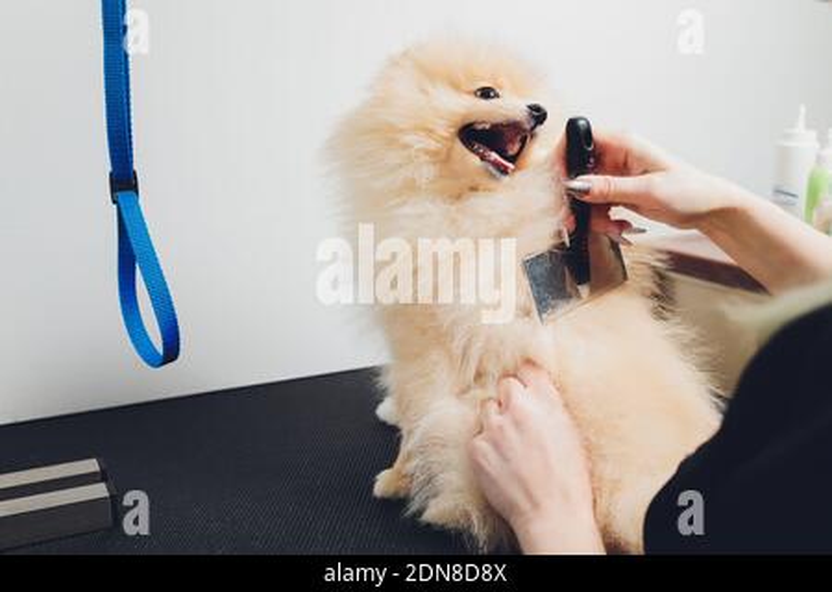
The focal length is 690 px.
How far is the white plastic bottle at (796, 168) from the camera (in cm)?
102.6
